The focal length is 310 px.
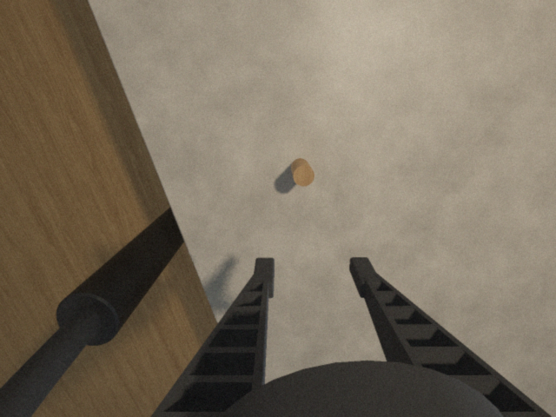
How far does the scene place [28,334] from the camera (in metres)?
1.224

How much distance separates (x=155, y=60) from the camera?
1.198ft

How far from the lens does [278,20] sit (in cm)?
35.4

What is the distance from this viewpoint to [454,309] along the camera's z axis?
465 mm

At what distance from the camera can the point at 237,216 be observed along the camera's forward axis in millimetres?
421

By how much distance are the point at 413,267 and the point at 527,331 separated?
218mm

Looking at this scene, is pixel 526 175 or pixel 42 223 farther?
pixel 42 223

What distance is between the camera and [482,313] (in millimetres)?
467

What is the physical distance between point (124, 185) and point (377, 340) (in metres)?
0.928

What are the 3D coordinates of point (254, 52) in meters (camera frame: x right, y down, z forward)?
(-0.027, -0.182, 0.363)

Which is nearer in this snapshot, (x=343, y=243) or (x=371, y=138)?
(x=371, y=138)

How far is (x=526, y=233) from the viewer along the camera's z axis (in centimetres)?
43.0

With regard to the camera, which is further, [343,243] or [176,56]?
[343,243]

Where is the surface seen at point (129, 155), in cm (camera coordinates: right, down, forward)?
(-49.1, -17.6, 102.3)

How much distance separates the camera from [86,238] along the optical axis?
3.633ft

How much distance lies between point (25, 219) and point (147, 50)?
1052 mm

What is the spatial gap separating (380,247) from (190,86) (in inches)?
12.81

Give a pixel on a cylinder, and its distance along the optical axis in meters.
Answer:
(302, 172), 0.344 meters
